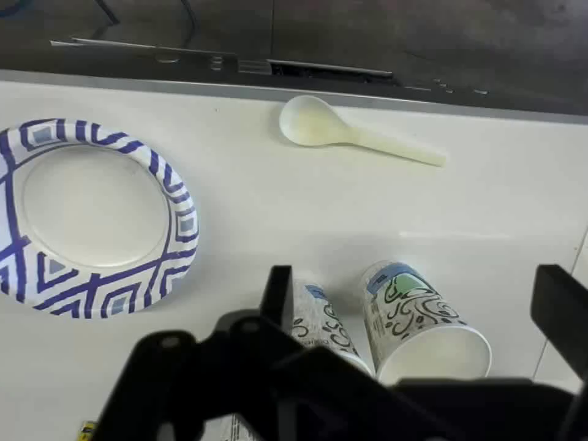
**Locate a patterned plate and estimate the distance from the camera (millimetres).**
(181, 226), 327 mm

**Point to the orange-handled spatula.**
Orange-handled spatula not visible.

